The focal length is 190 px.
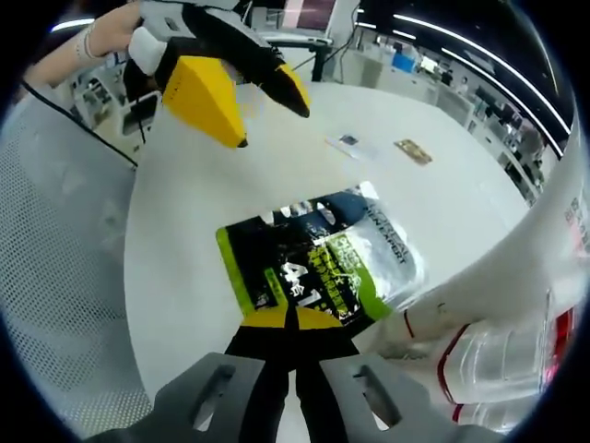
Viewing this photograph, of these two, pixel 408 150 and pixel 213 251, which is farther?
pixel 408 150

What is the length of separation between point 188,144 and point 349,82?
3.565 meters

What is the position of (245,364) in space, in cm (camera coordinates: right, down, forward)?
(-1.6, 4.9, 5.3)

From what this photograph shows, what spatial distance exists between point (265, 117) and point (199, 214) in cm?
19.6

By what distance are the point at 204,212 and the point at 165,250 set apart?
0.159 feet

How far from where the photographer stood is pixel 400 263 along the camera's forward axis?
0.491 feet

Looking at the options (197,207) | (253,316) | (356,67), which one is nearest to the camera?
(253,316)

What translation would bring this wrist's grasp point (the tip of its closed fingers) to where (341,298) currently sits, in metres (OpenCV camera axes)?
(0.024, -0.001, 0.001)

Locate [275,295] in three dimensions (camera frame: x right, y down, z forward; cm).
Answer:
(-1.2, 5.0, 12.7)

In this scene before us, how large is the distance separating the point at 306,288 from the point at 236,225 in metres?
0.075

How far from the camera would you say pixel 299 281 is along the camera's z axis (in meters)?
0.134

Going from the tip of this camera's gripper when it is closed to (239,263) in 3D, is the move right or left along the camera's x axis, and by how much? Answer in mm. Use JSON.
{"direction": "left", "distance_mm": 50}

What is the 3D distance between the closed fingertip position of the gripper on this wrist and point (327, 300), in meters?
0.014

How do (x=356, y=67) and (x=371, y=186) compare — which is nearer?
(x=371, y=186)

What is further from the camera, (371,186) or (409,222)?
(371,186)

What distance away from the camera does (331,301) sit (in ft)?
0.416

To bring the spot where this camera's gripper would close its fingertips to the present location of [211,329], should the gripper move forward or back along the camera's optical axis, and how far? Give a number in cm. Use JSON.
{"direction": "back", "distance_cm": 1.8}

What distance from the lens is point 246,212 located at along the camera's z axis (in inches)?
6.55

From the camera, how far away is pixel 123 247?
0.436 feet

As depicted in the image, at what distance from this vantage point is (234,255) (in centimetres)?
14.2

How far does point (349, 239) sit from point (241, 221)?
91mm

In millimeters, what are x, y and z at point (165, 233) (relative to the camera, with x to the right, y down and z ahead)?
(-110, 10, 145)

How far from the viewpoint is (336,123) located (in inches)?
11.29

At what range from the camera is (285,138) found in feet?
0.784

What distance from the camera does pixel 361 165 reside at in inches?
8.86

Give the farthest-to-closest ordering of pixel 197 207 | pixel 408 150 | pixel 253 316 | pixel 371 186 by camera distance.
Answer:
1. pixel 408 150
2. pixel 371 186
3. pixel 197 207
4. pixel 253 316

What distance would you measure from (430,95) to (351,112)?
82.70 inches
